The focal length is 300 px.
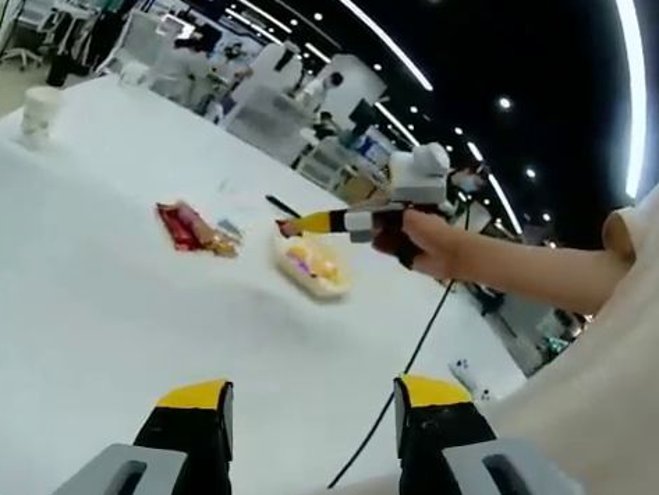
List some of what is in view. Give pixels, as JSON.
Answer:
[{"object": "container", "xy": [312, 265]}]

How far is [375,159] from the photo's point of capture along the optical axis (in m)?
5.08

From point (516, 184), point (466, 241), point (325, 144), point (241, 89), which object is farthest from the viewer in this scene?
point (516, 184)

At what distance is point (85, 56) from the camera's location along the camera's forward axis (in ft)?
6.66

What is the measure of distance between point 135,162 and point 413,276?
108.4cm

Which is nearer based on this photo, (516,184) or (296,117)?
(296,117)

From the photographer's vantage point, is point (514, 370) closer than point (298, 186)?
No

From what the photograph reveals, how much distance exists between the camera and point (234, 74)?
2.11m

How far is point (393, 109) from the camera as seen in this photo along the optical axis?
5091 mm

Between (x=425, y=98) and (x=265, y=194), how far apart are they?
515.5 cm

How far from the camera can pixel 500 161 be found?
4.54 m

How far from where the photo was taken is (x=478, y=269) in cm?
32.0

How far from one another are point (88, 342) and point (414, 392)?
265 millimetres

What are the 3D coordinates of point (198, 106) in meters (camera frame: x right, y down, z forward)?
(-1.186, -1.297, 2.307)

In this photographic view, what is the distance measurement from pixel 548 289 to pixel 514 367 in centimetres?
148.2

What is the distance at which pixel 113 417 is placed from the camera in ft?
0.53

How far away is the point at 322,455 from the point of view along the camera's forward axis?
27.5 centimetres

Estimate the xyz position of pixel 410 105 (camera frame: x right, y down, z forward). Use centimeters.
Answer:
(157.2, -267.2, 501.6)
